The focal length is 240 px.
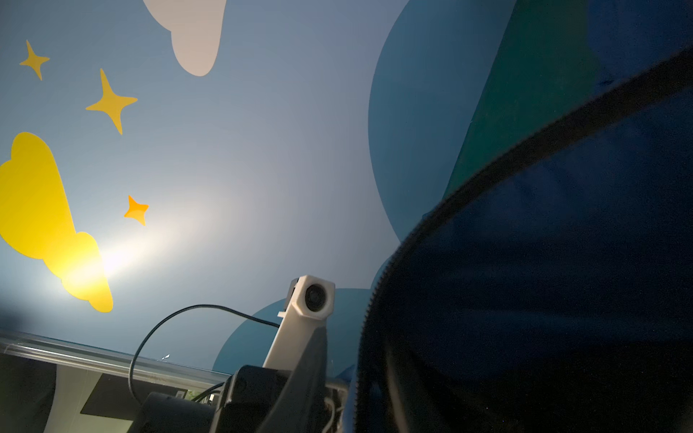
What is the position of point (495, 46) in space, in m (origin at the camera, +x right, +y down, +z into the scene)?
(0.292, -0.283, 0.482)

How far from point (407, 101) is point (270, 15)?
307 mm

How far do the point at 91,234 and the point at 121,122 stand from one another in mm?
252

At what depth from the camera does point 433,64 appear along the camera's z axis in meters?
0.488

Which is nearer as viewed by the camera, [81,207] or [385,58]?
[385,58]

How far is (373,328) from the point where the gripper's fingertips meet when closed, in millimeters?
16

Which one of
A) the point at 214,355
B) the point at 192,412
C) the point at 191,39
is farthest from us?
the point at 214,355

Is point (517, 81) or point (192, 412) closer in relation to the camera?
point (192, 412)

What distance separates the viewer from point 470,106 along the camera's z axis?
507 mm

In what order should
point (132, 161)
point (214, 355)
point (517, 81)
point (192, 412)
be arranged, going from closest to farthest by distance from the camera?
point (192, 412)
point (517, 81)
point (132, 161)
point (214, 355)

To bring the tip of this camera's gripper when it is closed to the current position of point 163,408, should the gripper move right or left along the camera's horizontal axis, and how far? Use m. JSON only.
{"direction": "left", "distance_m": 0.127}

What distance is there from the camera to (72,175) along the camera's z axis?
1.680 ft

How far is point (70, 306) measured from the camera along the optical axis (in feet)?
1.904

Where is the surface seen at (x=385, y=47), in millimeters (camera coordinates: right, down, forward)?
(74, -280, 482)

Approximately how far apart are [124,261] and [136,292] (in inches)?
3.01

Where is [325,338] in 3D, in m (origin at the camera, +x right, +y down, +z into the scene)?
(-0.008, 0.048, 0.090)

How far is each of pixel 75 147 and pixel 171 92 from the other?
232mm

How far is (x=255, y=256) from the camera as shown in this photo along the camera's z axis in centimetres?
57.0

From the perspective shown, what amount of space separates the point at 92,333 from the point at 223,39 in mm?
728

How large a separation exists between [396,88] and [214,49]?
36.5cm

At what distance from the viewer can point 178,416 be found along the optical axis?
0.555ft

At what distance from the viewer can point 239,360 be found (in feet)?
2.094

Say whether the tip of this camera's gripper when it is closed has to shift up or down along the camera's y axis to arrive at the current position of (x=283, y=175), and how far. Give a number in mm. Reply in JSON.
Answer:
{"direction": "up", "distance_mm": 98}

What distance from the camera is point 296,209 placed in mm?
548

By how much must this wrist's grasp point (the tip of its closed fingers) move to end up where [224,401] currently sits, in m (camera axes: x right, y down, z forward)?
(-0.068, 0.055, 0.041)

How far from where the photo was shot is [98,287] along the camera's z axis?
57.2cm

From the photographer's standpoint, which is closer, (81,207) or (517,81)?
(517,81)
